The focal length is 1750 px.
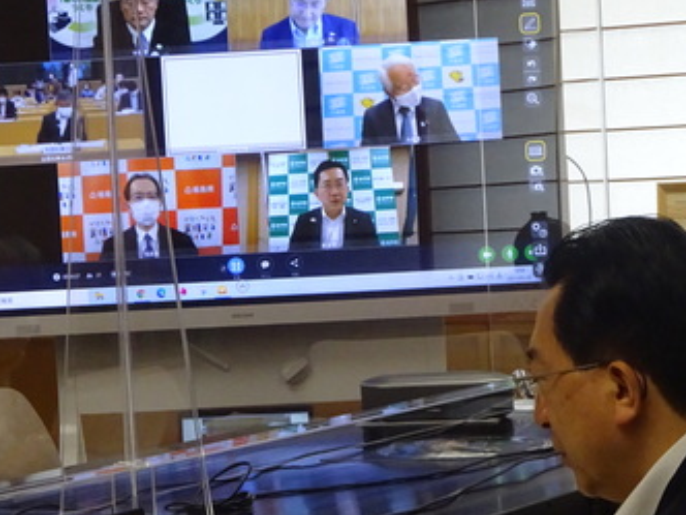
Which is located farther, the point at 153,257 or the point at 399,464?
the point at 399,464

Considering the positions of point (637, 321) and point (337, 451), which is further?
point (337, 451)

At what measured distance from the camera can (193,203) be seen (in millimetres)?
2780

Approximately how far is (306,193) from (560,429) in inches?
58.2

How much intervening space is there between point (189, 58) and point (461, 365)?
35.6 inches

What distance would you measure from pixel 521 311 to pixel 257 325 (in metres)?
0.63

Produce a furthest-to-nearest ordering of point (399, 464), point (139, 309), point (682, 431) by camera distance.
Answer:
point (399, 464) → point (139, 309) → point (682, 431)

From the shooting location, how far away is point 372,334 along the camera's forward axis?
320 centimetres

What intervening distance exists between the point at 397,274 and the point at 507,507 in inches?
26.2

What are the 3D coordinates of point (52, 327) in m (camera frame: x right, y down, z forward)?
(-0.41, 0.10, 2.51)

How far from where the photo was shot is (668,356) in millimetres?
1577

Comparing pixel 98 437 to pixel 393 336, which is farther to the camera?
pixel 393 336

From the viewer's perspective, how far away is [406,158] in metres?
3.20

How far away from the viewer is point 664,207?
4.19 metres

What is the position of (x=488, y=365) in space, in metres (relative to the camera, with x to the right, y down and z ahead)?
(0.29, 0.21, 3.44)

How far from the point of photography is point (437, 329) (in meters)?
3.31

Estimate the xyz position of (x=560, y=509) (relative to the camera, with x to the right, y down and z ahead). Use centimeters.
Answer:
(35, 40, 277)

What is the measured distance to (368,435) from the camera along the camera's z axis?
3.34 meters

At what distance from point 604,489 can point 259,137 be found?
1463mm

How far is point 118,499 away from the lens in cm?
259

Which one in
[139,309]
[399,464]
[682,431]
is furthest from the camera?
[399,464]

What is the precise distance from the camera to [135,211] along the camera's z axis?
2568 mm

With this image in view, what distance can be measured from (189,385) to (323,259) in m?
0.54
